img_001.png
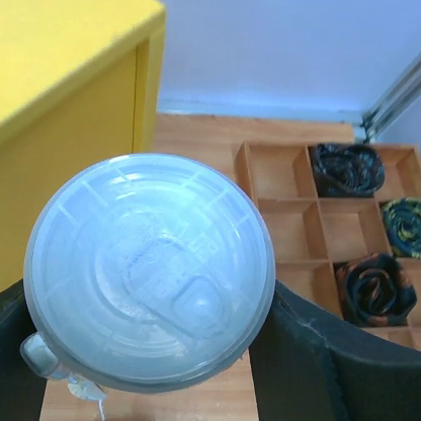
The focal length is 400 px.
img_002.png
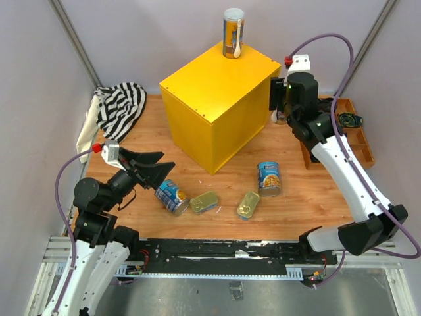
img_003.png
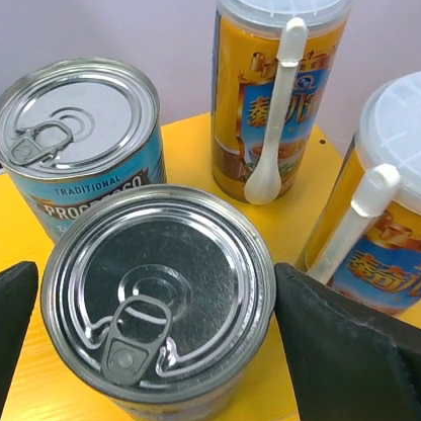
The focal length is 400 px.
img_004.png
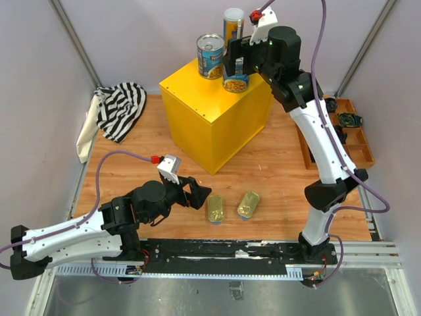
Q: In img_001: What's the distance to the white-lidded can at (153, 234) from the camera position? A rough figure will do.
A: 10 cm.
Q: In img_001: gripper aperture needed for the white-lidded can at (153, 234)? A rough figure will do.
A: Around 7 cm across.
